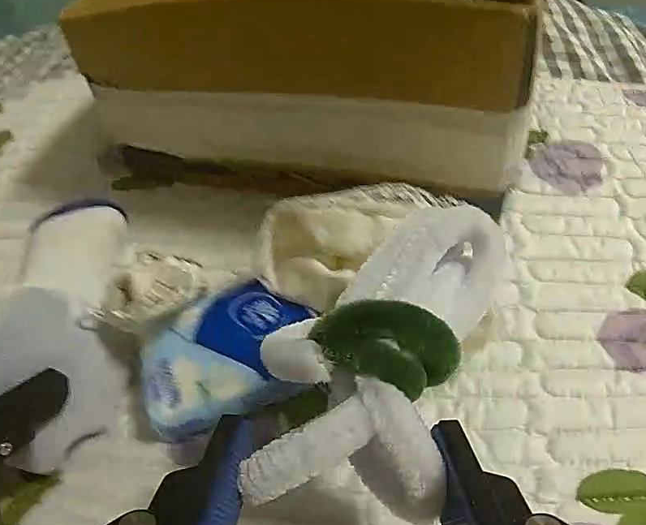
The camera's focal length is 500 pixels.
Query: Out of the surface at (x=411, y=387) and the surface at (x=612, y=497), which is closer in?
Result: The surface at (x=411, y=387).
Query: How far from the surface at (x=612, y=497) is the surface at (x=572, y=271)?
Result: 10.3 centimetres.
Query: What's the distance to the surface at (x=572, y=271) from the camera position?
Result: 20.2 centimetres.
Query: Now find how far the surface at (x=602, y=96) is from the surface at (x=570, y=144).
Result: 6.6 centimetres.
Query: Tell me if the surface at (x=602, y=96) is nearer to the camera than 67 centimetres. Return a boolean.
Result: True
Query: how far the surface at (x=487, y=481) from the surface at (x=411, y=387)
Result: 2.6 centimetres.
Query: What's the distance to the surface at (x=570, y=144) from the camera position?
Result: 25.7 centimetres.
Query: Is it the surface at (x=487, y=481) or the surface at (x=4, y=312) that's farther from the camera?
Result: The surface at (x=4, y=312).
